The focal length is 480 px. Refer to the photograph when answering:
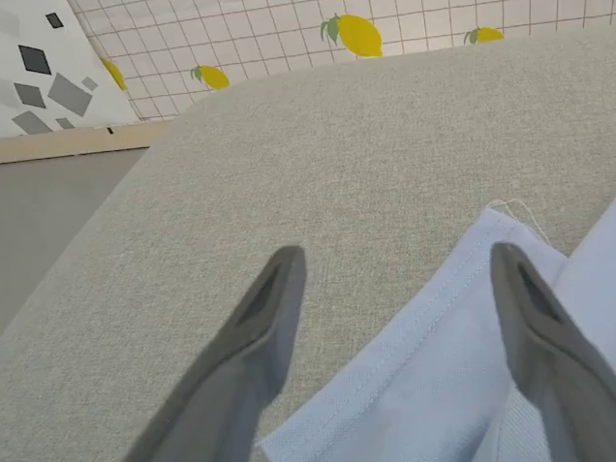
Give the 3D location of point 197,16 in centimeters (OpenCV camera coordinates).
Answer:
(-21.8, -43.1, 97.8)

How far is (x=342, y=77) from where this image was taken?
1.404 feet

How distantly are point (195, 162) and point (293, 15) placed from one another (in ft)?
2.161

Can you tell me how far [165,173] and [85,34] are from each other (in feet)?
2.770

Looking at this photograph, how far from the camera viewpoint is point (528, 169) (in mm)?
250

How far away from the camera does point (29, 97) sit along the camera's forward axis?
121.6 centimetres

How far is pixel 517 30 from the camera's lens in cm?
84.4

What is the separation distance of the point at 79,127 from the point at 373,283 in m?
1.215

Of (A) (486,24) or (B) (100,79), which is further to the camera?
(B) (100,79)

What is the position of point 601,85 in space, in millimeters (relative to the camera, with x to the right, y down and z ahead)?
(199, -100, 292)

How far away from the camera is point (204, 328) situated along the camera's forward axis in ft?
0.817

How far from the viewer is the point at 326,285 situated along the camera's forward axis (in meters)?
0.239

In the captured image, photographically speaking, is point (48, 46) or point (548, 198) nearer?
point (548, 198)

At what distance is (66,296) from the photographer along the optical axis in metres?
0.317

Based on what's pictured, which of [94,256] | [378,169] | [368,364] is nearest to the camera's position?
[368,364]

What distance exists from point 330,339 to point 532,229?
112mm

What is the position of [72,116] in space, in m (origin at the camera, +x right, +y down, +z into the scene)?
(-0.566, -0.280, 1.230)

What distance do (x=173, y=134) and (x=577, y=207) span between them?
355 millimetres

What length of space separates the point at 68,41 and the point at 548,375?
122.5cm

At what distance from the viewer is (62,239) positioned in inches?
41.88

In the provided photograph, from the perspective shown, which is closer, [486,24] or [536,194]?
[536,194]

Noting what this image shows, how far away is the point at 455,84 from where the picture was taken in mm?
348

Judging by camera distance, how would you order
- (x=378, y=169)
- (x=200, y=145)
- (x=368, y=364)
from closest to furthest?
(x=368, y=364)
(x=378, y=169)
(x=200, y=145)
